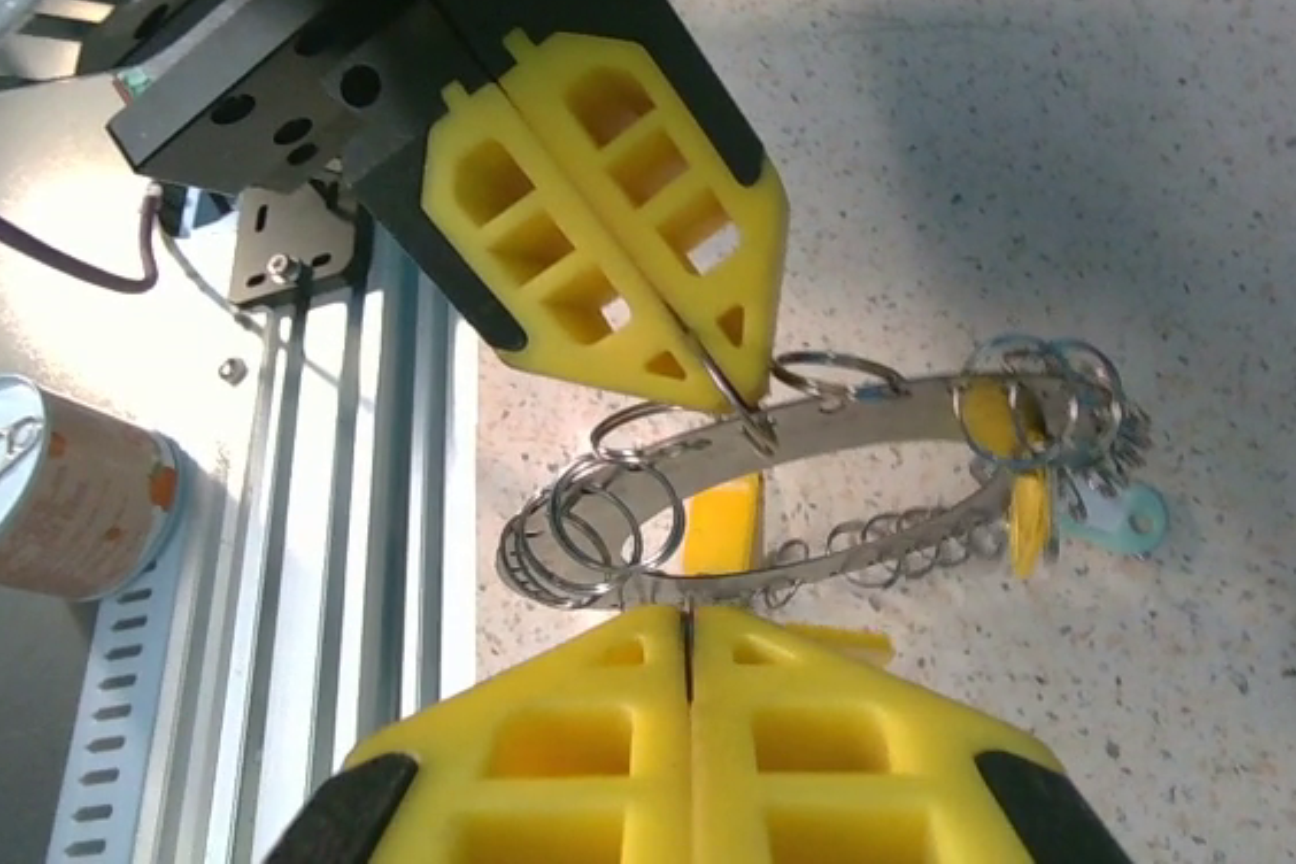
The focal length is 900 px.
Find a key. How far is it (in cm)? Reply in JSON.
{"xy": [722, 515], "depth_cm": 28.7}
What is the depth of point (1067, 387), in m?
0.163
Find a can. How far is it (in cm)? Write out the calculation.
Location: (44, 486)
Edge pixels: (36, 591), (74, 404)
Span in the image = √((74 - 36)² + (591 - 404)²) = 191 px
Actual span ≈ 7.2 cm
Distance = focal length × actual span / span in the image = 900 × 7.2 / 191 = 33.9 cm
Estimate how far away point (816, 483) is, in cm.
28.9
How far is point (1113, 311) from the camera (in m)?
0.281
